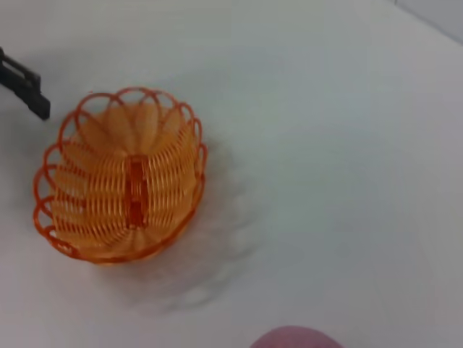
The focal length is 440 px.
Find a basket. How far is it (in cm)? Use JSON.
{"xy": [126, 179], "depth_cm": 36.6}
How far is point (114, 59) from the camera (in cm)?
50.1
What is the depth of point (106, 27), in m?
0.551
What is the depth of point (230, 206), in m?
0.346
